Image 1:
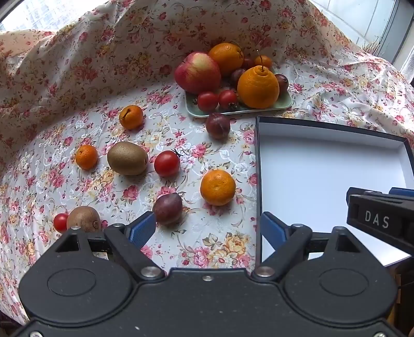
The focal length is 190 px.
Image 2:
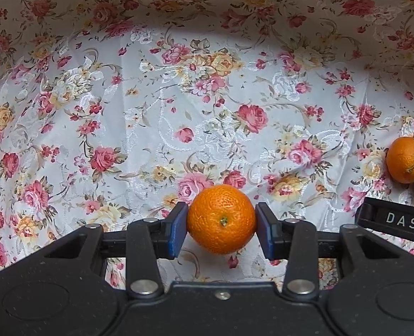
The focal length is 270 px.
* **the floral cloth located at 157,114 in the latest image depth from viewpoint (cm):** 21.9
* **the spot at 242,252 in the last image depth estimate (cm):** 19.7
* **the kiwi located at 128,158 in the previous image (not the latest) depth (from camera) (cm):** 23.9
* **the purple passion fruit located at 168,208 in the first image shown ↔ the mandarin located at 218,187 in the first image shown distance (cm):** 6.2
